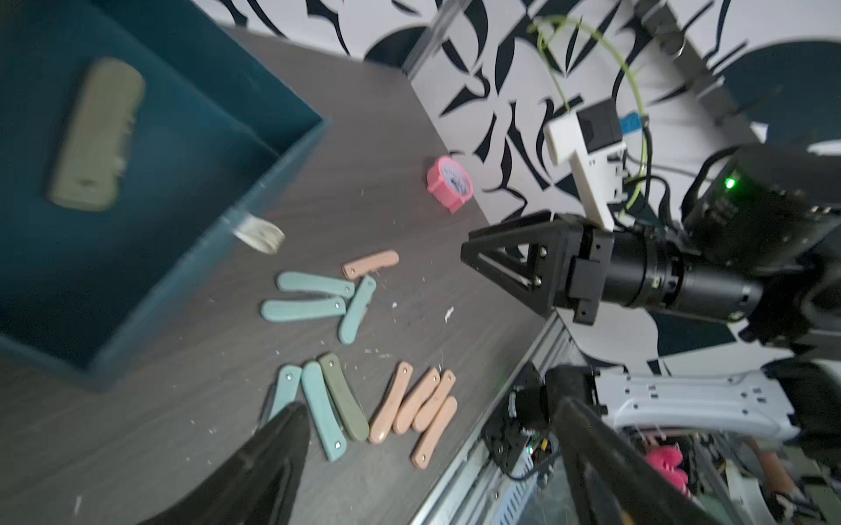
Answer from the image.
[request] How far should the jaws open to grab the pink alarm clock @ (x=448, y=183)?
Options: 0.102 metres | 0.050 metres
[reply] 0.102 metres
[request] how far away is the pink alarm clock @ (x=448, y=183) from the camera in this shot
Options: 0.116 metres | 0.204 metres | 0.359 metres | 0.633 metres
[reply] 0.633 metres
